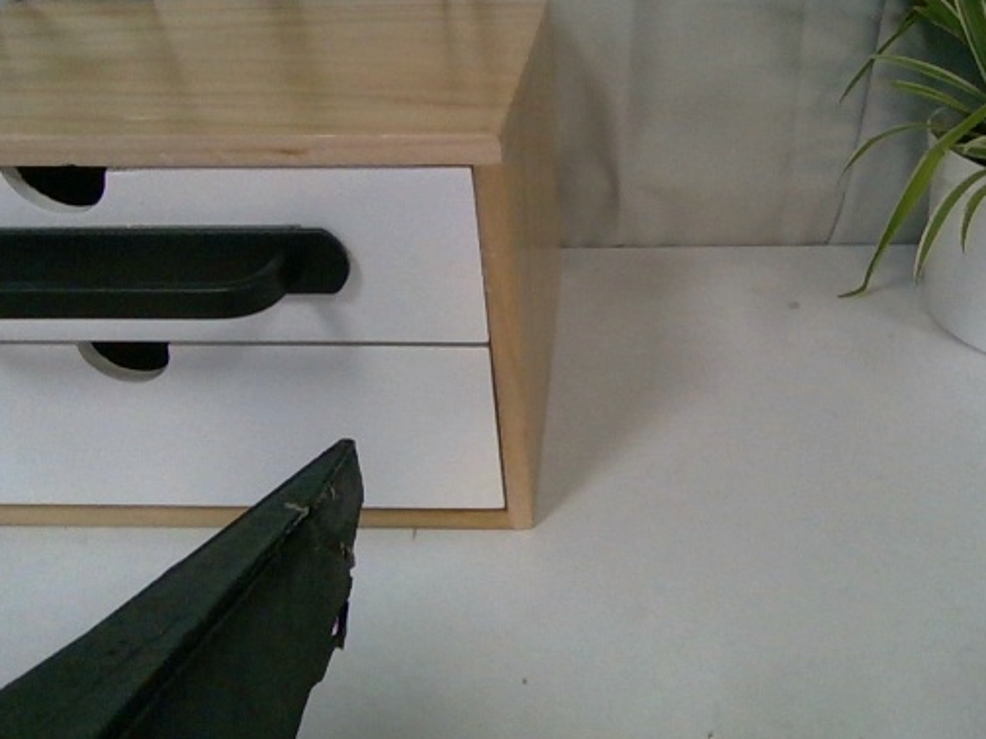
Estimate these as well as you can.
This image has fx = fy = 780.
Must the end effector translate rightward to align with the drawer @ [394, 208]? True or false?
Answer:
False.
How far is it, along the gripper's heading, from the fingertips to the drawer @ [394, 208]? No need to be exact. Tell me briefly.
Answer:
About 0.20 m, forward only.
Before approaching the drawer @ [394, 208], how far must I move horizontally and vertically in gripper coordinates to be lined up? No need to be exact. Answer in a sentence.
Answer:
The gripper should go 0.09 m to the left and 0.05 m down.
